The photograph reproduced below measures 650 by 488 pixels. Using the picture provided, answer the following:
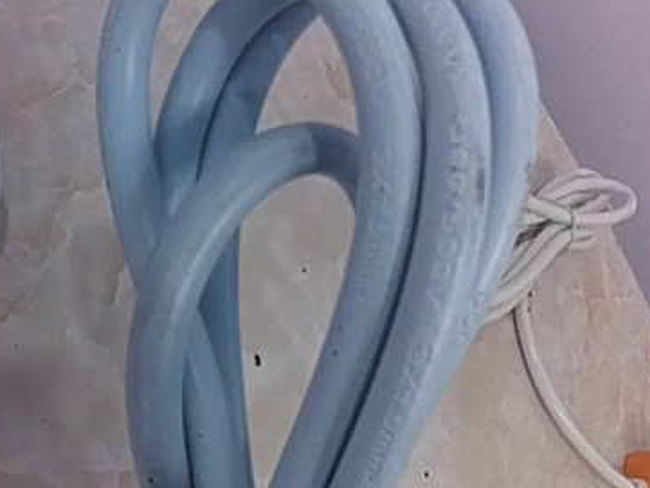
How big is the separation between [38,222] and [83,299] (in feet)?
0.088

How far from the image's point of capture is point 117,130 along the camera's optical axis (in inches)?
3.24

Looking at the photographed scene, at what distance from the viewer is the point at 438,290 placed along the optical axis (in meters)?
0.061

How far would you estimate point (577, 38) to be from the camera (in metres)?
0.439

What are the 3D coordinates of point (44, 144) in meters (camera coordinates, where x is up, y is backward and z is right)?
(0.031, -0.183, -0.087)

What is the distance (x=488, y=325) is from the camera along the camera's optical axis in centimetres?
28.7

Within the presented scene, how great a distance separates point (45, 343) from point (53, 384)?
0.47 inches

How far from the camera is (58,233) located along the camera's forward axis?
17.7cm

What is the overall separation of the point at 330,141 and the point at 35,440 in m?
0.127

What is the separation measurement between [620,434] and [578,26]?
28.8 centimetres

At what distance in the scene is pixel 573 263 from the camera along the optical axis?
35.7 cm

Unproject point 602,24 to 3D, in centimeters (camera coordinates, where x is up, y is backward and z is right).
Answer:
(15.9, -42.3, 20.8)

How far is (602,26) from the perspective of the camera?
1.391 ft

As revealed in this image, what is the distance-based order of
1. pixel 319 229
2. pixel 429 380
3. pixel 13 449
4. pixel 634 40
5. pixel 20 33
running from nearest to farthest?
pixel 429 380, pixel 13 449, pixel 20 33, pixel 319 229, pixel 634 40

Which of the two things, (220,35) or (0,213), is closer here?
(220,35)

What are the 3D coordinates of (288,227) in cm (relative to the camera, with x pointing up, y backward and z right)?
(0.6, -23.2, -1.3)

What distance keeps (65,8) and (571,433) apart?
0.962 ft

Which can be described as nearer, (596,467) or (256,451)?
(256,451)

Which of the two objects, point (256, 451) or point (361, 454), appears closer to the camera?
point (361, 454)

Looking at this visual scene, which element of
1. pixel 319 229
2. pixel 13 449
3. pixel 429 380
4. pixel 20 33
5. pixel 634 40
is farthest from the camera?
pixel 634 40

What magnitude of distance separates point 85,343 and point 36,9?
0.387 ft

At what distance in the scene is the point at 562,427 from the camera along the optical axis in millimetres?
293

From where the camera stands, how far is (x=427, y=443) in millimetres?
240
